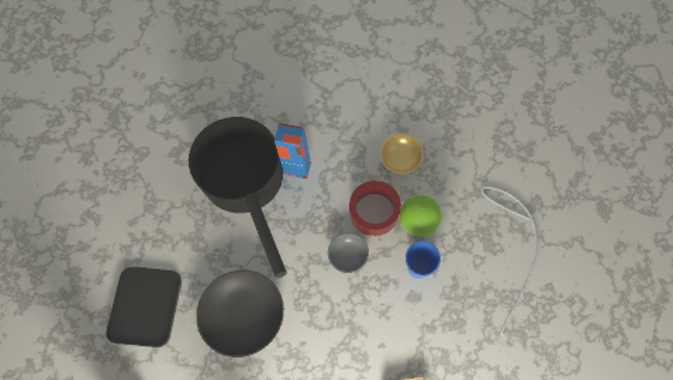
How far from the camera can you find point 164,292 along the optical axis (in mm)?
1238

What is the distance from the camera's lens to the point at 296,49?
140.2cm

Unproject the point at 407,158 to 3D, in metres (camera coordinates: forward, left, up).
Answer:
(1.308, -0.148, 0.066)

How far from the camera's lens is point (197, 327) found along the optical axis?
46.48 inches

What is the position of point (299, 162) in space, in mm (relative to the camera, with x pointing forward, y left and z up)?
(1219, 70, 53)

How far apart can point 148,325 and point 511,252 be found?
2.322 feet

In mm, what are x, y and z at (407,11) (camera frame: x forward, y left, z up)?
(1426, -162, 406)

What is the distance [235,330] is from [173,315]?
0.389 ft

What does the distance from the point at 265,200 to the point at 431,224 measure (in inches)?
12.99

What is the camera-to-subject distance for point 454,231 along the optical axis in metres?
1.259

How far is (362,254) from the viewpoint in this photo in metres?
1.243

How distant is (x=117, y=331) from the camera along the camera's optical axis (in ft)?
3.997

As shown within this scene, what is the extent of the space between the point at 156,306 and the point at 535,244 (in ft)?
2.431

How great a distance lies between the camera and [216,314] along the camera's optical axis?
1216 mm

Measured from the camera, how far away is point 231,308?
122.2 centimetres

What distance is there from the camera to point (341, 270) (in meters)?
1.218
